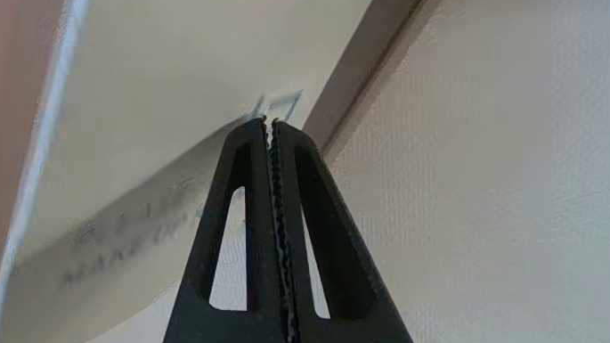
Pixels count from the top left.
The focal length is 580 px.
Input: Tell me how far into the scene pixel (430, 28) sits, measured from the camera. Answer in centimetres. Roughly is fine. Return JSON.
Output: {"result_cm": 18}
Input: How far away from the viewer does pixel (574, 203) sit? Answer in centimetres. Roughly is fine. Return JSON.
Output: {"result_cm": 19}
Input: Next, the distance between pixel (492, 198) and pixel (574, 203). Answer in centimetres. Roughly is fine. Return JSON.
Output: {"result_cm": 2}
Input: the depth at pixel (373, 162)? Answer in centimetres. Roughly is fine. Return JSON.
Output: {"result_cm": 20}
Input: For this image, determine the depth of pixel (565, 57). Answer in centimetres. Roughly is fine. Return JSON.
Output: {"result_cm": 17}
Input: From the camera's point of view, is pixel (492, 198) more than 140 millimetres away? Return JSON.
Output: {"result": true}
